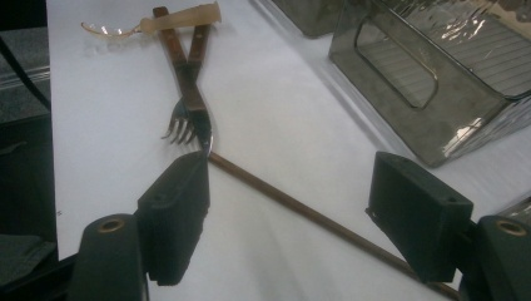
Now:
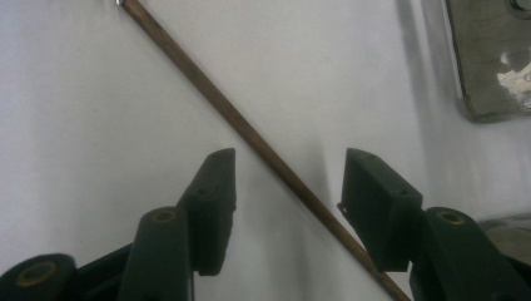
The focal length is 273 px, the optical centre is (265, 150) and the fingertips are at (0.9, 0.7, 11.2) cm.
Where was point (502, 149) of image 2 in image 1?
[457, 180]
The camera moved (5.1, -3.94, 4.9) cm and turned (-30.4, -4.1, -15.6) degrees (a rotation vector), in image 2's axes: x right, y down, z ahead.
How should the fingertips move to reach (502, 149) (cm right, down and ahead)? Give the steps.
Same point in image 1: (457, 180)
Lens distortion: small
Without the rotation = (457, 180) rotated by (30.4, 4.1, 15.6) degrees = (499, 89)
Parallax in y = 89 - 149 = -60 px
Pixels from centre = 89 - 150 = -61 px
Depth = (focal length * move down - pixels from centre * move ahead) / parallax = (273 * (-3.94) - (-61) * 4.9) / (-60) = (-1075.62 - (-298.9)) / (-60) = -776.72 / (-60) = 12.9 cm
Right of the camera = (x - centre x) * depth / focal length = (502 - 265) * 12.9 / 273 = 11.2 cm
Down from the camera = (y - centre y) * depth / focal length = (149 - 150) * 12.9 / 273 = 0.0 cm
Offset = (right, down, depth) - fingertips = (11.2, 0.0, 12.9) - (0.9, 0.7, 11.2) = (10.3, -0.7, 1.7) cm
If I closed now, would that point be between the fingertips? no
